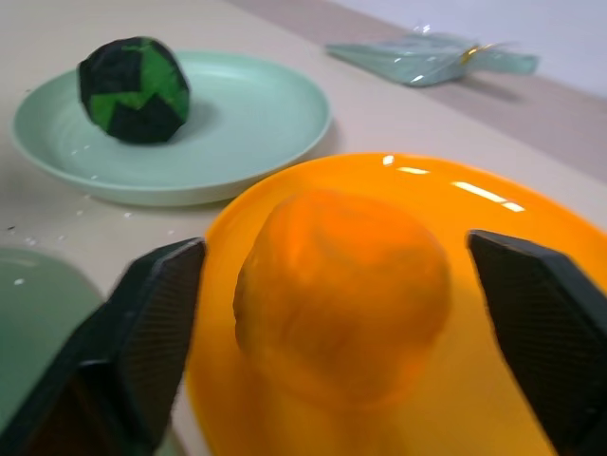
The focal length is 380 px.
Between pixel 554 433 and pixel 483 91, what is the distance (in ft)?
1.143

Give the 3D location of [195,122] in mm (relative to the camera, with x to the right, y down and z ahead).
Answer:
(-73, -74, 264)

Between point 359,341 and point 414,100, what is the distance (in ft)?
0.916

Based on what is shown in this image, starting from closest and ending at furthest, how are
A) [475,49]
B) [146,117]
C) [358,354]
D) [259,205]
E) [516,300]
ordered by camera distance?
[516,300] → [358,354] → [259,205] → [146,117] → [475,49]

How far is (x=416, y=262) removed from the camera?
10.3cm

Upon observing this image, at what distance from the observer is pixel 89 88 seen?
0.217 m

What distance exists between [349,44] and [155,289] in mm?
388

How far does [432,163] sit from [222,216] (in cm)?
12.7

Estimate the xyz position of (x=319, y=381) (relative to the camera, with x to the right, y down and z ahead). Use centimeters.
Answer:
(0.6, 4.6, 11.1)

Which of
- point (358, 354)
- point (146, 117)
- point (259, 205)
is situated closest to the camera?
point (358, 354)

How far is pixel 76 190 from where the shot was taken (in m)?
0.203

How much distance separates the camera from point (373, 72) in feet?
1.193

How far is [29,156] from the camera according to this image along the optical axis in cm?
18.7

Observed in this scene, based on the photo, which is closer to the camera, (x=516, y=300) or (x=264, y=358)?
(x=516, y=300)

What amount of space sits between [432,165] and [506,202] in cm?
4.5

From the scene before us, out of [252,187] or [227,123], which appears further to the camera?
[227,123]

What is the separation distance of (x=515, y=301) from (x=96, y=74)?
0.774 feet

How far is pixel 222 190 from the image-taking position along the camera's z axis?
0.191 meters

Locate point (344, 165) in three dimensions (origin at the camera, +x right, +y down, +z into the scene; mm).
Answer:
(26, -35, 217)

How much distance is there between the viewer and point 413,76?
36.3 cm

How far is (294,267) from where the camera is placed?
0.317 feet

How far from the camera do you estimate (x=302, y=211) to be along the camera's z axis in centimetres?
10.4

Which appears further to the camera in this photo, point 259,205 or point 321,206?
point 259,205
